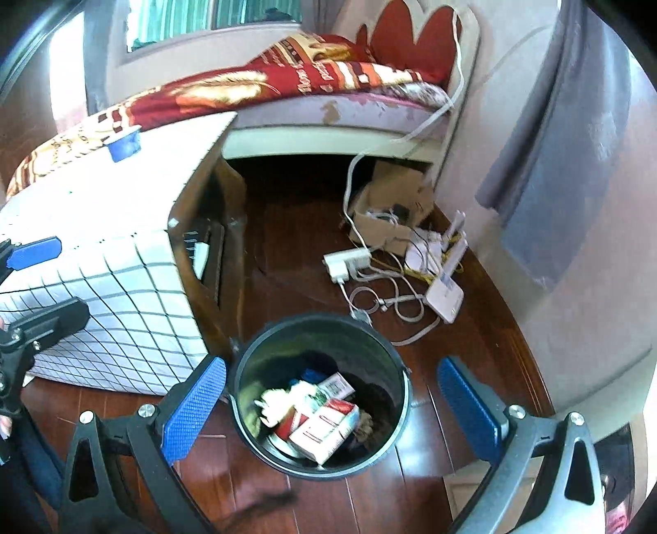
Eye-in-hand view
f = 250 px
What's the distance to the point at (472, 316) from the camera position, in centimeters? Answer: About 69.8 centimeters
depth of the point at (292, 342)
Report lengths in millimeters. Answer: About 403 millimeters
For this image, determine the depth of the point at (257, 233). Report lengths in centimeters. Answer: About 84.8 centimeters
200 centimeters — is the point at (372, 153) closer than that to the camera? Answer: Yes
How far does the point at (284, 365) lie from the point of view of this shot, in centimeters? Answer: About 43.7 centimeters
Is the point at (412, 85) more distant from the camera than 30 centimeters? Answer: Yes
